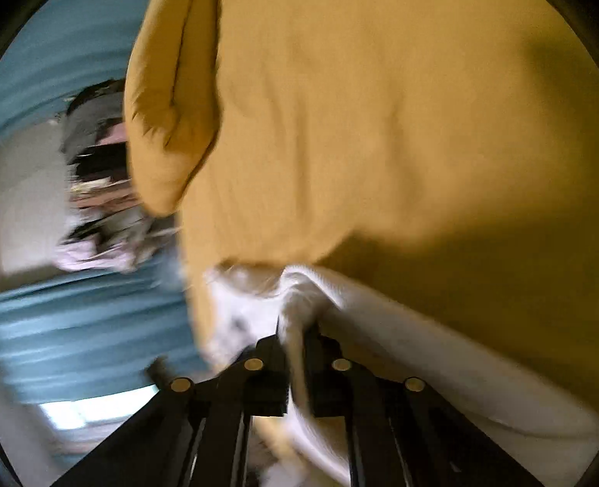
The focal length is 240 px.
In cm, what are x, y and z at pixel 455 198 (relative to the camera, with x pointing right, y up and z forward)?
(7.6, 2.3, 9.7)

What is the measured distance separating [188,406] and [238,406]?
1.8cm

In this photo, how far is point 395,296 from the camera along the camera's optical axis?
13.6 cm

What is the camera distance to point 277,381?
0.254 feet

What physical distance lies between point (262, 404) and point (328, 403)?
2.3 cm

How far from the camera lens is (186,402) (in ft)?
0.19

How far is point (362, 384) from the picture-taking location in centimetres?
6.8

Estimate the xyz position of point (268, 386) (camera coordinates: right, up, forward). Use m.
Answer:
(-0.011, -0.052, 0.076)

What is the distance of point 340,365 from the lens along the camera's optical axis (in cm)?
7.9

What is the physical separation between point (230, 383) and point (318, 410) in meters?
0.03

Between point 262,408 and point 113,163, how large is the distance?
4.863 feet

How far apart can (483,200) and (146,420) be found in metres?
0.16

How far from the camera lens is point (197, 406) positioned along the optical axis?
0.204 ft

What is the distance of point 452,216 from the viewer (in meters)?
0.10

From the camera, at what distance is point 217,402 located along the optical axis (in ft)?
0.19

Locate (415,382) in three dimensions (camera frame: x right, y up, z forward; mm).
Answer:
(41, -48, 67)

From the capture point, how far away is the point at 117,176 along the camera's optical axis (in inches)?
40.29

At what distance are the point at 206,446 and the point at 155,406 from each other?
1.03 inches
